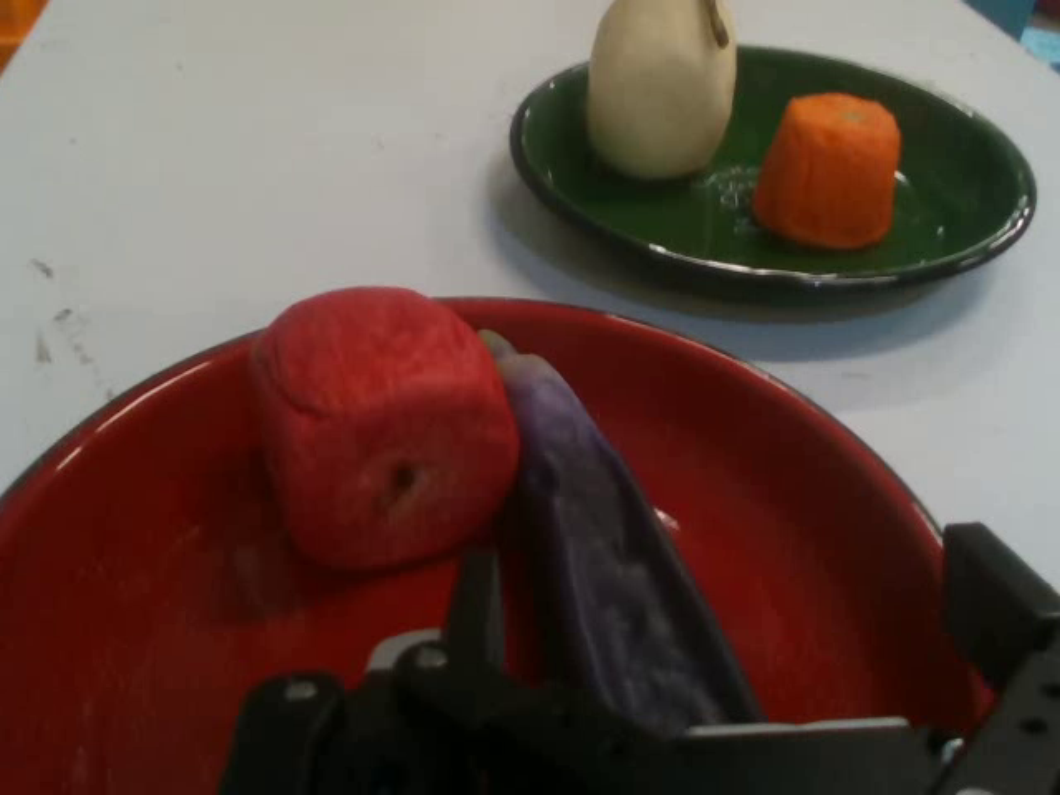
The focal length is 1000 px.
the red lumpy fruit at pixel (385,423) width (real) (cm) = 6.4
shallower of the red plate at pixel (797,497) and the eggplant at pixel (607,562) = eggplant
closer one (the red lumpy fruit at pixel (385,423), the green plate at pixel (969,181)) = red lumpy fruit
